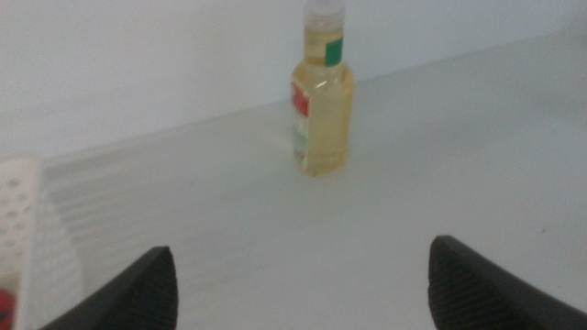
Work out how far the yellow-liquid bottle is from the camera's viewpoint.
About 43.9 centimetres.

Is the yellow-liquid bottle on the left or right of the gripper as seen in the photo?
Right, as far as I can tell.

